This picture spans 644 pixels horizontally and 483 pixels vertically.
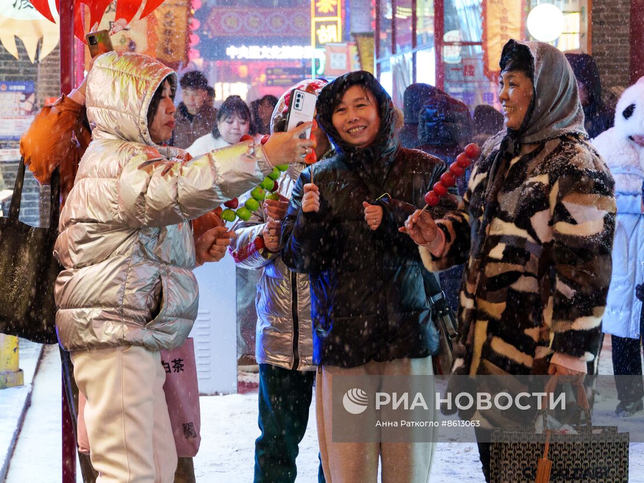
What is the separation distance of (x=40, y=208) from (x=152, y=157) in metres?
6.51

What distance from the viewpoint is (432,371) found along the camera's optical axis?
2.74 meters

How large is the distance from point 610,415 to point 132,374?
345cm

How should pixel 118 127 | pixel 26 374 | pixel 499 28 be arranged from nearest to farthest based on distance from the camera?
pixel 118 127 → pixel 26 374 → pixel 499 28

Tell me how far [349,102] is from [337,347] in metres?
0.76

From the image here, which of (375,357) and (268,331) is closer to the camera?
(375,357)

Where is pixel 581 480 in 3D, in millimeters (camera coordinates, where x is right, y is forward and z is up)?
(667, 2225, -615)

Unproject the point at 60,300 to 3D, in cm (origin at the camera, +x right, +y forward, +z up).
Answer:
(-73, 242, -16)

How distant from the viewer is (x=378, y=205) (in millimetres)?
2568

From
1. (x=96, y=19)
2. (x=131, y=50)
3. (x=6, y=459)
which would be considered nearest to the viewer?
(x=96, y=19)

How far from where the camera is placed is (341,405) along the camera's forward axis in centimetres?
264

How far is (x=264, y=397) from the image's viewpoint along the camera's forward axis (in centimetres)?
308

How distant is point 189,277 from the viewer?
8.23ft

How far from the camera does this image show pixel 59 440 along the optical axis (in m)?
4.59

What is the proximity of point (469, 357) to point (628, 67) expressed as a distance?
846 centimetres

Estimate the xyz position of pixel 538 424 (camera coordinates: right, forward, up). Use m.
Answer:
(0.57, 2.29, -0.48)

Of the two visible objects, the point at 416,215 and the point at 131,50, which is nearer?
the point at 416,215

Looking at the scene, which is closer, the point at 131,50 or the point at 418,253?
the point at 418,253

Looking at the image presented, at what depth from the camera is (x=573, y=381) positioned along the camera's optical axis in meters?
2.28

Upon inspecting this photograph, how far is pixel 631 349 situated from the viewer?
192 inches

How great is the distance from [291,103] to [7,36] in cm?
362

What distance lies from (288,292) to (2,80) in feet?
26.2

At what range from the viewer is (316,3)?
17.0 metres
